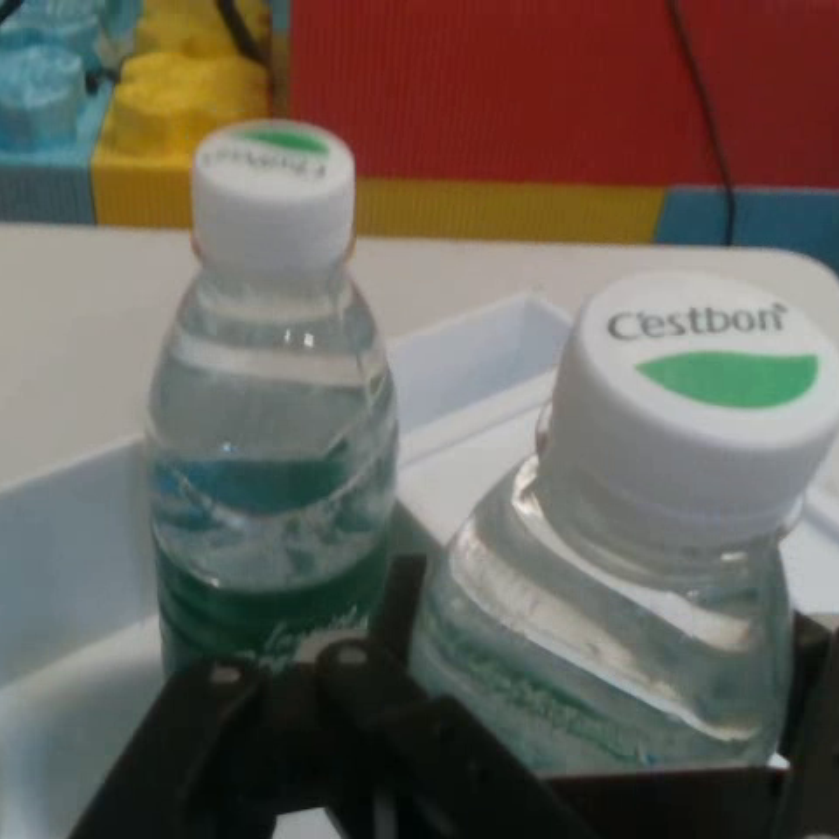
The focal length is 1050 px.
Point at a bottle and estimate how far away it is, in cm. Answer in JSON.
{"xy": [273, 429], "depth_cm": 22.4}
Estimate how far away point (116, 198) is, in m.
0.796
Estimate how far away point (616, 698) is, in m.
0.142
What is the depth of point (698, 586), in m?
0.137
